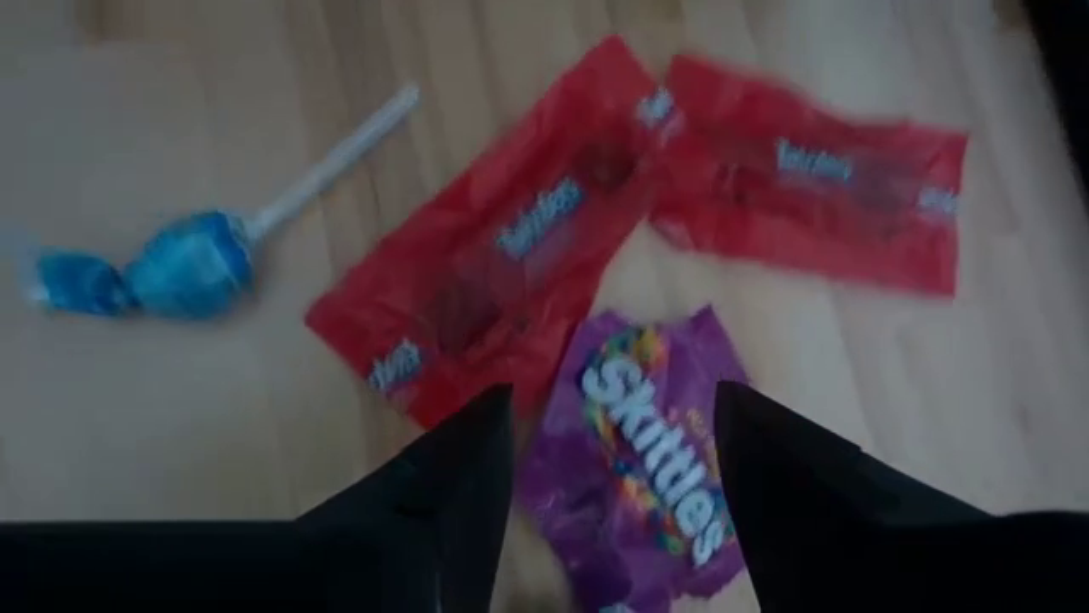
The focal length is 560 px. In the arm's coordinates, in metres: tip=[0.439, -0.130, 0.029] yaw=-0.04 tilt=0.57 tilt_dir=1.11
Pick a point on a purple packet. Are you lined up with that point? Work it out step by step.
Purple packet: pixel (618, 487)
Going straight down, the gripper lands at: (562, 403)
Offset right in the picture: about 0.015 m
Offset up in the picture: about -0.020 m
Picture right, in the arm's axes = (cos(yaw), sin(yaw)) = (cos(-0.04), sin(-0.04)) = (0.999, -0.040)
Picture up, in the arm's axes = (-sin(yaw), cos(yaw)) = (0.040, 0.999)
Move = offset right * picture right + offset up * picture up = 0.015 * (0.999, -0.040) + (-0.020) * (0.040, 0.999) = (0.014, -0.021) m
Target = tip + move = (0.439, -0.130) + (0.014, -0.021) = (0.453, -0.151) m
Distance to move = sqrt(0.014^2 + (-0.021)^2) = 0.025 m
Lined up (within 0.02 m)? 0.025 >= 0.02, so no
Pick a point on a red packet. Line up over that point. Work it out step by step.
Red packet: pixel (814, 193)
Going straight down, the gripper lands at: (562, 403)
Offset right in the picture: about 0.081 m
Offset up in the picture: about 0.063 m
Picture right, in the arm's axes = (cos(yaw), sin(yaw)) = (cos(-0.04), sin(-0.04)) = (0.999, -0.040)
Picture up, in the arm's axes = (-sin(yaw), cos(yaw)) = (0.040, 0.999)
Move = offset right * picture right + offset up * picture up = 0.081 * (0.999, -0.040) + 0.063 * (0.040, 0.999) = (0.083, 0.060) m
Target = tip + move = (0.439, -0.130) + (0.083, 0.060) = (0.522, -0.070) m
Distance to move = sqrt(0.083^2 + 0.060^2) = 0.102 m
Lined up before moving (within 0.02 m)? 0.102 >= 0.02, so no
